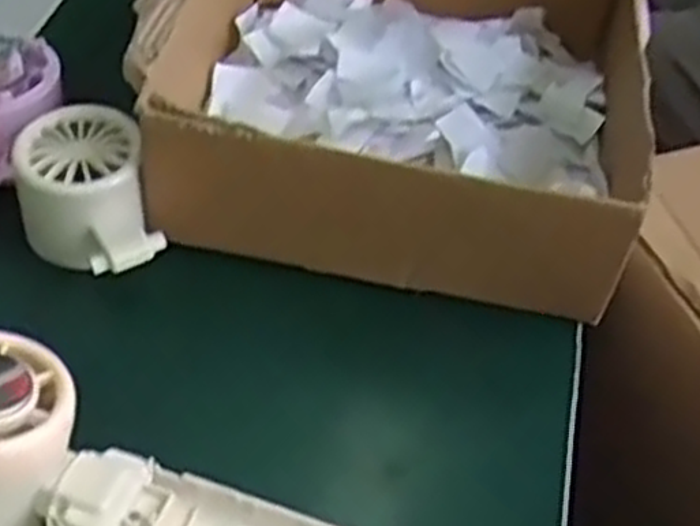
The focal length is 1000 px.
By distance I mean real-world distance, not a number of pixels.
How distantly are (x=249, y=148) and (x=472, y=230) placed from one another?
93mm

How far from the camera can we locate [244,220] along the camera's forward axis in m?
0.416

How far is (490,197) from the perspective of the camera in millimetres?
379

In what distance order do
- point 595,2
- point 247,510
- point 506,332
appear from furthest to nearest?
point 595,2 → point 506,332 → point 247,510

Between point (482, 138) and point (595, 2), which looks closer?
point (482, 138)

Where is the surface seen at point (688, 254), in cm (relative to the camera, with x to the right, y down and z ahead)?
(15.7, -0.4, 46.7)

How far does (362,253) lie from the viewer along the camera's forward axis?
16.46 inches

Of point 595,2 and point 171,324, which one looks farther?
point 595,2

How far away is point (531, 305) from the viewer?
1.383 ft

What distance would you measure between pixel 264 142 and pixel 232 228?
0.170 ft

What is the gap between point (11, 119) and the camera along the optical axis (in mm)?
427

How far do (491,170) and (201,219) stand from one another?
0.132 metres

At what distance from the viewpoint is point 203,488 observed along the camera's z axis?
341 mm

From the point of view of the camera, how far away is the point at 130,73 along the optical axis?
403 millimetres

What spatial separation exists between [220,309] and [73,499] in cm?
14.3

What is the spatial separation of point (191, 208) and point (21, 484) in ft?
0.460

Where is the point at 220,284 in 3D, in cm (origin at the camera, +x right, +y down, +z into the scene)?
(-5.7, 0.9, 44.0)

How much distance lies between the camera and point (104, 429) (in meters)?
0.462

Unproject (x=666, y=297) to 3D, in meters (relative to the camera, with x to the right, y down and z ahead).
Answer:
(0.140, 0.015, 0.448)

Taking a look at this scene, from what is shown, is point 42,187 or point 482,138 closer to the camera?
point 42,187

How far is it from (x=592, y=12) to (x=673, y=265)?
143 mm

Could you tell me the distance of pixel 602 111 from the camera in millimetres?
496

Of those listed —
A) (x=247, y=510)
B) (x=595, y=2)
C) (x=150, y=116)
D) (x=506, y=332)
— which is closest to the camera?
(x=247, y=510)
